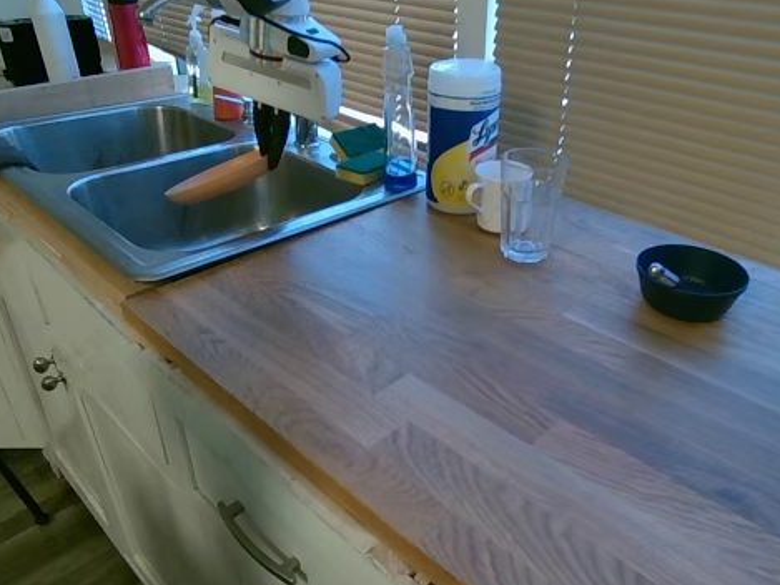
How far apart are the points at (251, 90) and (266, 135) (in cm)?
6.3
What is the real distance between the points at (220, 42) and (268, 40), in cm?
10.1
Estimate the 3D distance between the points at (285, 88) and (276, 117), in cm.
4.9
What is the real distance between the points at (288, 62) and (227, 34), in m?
0.107
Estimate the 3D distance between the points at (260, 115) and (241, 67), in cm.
6.6
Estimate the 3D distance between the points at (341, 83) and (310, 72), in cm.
4.4
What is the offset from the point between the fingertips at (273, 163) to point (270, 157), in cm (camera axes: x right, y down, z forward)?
-0.1, -0.6, -1.7
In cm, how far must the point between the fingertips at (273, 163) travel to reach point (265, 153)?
2.1
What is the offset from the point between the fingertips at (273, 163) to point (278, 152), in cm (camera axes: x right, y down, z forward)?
1.1, -1.3, -1.7
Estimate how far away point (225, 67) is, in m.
0.885
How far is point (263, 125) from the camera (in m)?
0.912
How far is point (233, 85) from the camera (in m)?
0.893
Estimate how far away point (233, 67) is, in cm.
87.9
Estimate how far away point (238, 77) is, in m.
0.883
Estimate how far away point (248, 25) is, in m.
0.808
